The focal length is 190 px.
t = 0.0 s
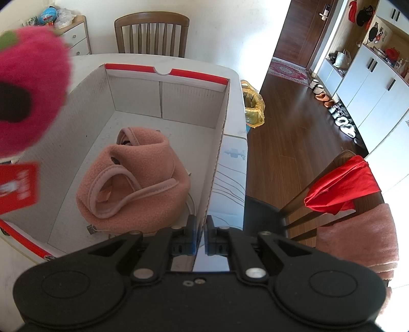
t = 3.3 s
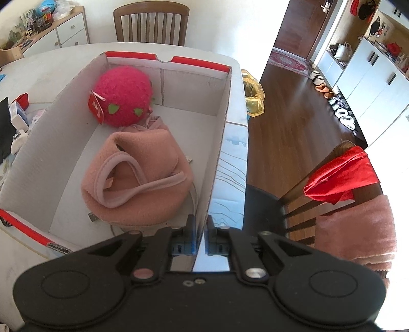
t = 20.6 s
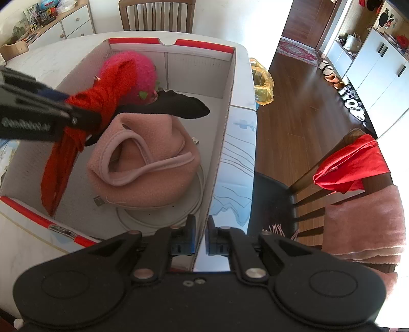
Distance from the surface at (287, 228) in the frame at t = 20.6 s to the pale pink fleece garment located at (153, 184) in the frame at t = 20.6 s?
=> 60.1cm.
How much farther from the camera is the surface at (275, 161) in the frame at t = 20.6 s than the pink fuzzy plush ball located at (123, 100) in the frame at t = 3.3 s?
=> 90.3cm.
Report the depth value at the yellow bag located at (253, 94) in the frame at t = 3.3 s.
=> 117.8cm.
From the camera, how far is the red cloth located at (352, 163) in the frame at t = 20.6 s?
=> 32.9cm.
